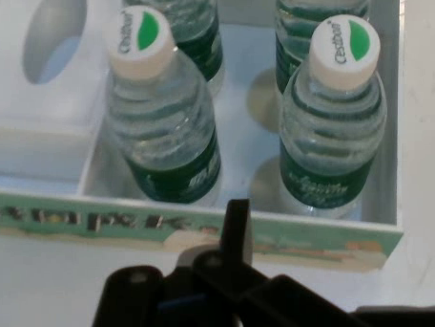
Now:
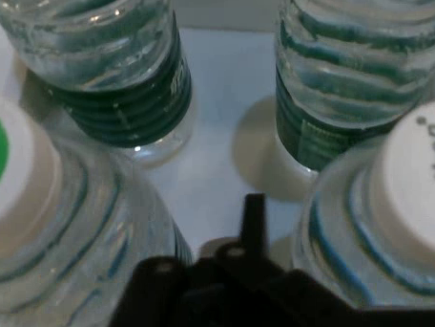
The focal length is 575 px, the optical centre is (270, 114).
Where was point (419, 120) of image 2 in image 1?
[328, 22]
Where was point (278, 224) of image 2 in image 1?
[275, 147]
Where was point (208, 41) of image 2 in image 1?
[233, 32]
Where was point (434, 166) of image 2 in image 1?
[332, 39]
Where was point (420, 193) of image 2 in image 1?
[326, 48]
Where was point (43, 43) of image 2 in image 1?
hidden
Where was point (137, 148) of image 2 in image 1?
hidden
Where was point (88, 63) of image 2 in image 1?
hidden
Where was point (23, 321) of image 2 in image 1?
[147, 127]
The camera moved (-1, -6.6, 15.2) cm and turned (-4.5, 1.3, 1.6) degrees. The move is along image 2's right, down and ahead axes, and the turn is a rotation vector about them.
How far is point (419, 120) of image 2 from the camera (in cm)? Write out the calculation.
In image 1: (328, 22)
Lens distortion: small
With the camera's turn undone = (328, 22) rotated by (4.5, -1.3, -1.6) degrees = (312, -26)
Disparity in y = -26 - 120 = -146 px
Pixels from centre = -26 - 114 = -140 px
Depth = (focal length * move down - pixels from centre * move ahead) / disparity = (575 * (-6.6) - (-140) * 15.2) / (-146) = (-3795 - (-2128)) / (-146) = -1667 / (-146) = 11.4 cm
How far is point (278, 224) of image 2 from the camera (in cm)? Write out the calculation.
In image 1: (275, 147)
Lens distortion: small
With the camera's turn undone = (275, 147) rotated by (4.5, -1.3, -1.6) degrees = (262, 102)
Disparity in y = 102 - 224 = -122 px
Pixels from centre = 102 - 114 = -12 px
Depth = (focal length * move down - pixels from centre * move ahead) / disparity = (575 * (-6.6) - (-12) * 15.2) / (-122) = (-3795 - (-182.4)) / (-122) = -3612.6 / (-122) = 29.6 cm
